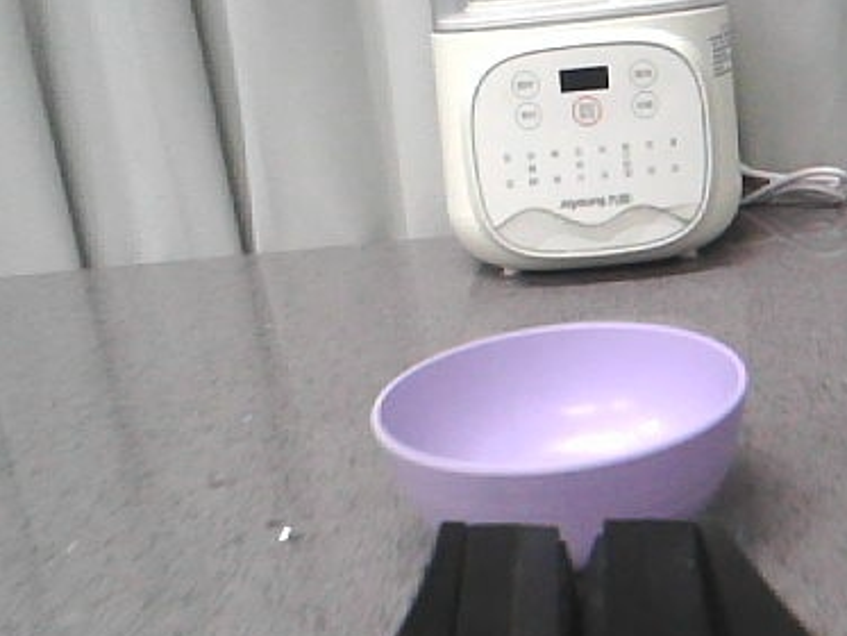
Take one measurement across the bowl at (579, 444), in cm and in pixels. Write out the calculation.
True span ≈ 11.6 cm
Edges: (382, 444), (736, 444)
Span in the image = 736 - 382 = 354 px
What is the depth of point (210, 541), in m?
0.44
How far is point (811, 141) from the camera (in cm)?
89.0
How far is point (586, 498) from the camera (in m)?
0.34
